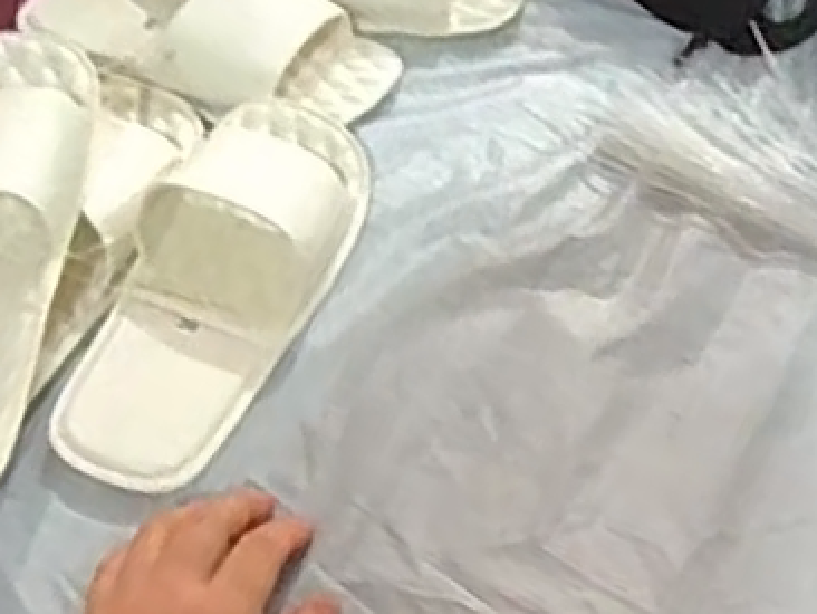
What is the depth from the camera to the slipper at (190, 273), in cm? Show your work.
Edges: (315, 111), (100, 483)
True size across the view ≈ 21.4 cm
Size in pixels = √((315 − 100)² + (483 − 111)²) = 430 px
Focal length ≈ 1290 px
Distance from the camera = focal length × true size ÷ size in pixels = 1290 × 21.4 ÷ 430 = 64.2 cm
